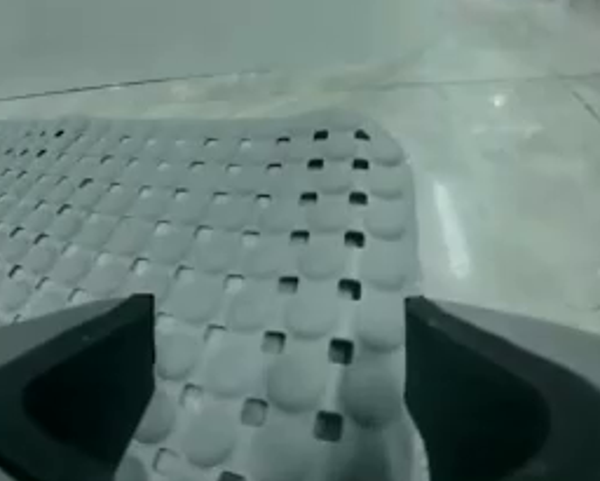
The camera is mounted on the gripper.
Along the viewing direction, how far away is the spot at (8, 268) (metres)? No need to be exact.
=> 0.17 m.
From the camera's point of view, which is nearer: the spot at (441, 233) or the spot at (392, 102)?
=> The spot at (441, 233).
How far into the scene is the spot at (251, 34), counting from the camera (metres)? No need to be exact.
=> 0.28 m.
the depth at the spot at (162, 26) (metres)? No need to be exact.
=> 0.28 m.
